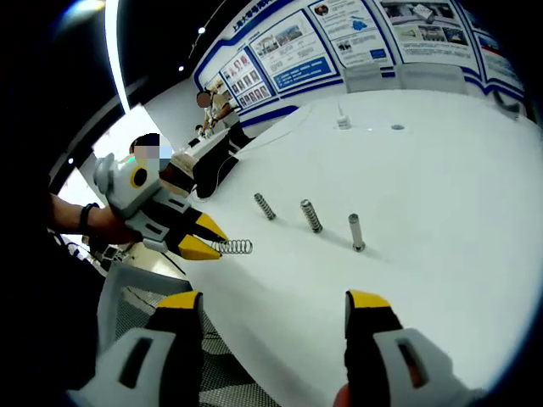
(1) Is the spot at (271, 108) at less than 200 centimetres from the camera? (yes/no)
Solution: No.
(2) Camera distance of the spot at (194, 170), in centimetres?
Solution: That's 51 centimetres.
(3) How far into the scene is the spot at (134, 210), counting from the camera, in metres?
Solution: Its depth is about 0.17 metres.
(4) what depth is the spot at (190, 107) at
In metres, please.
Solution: Its depth is about 3.67 metres.
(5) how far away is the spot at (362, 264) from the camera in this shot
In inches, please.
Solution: Maybe 8 inches.
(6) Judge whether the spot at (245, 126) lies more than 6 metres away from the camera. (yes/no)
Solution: No.
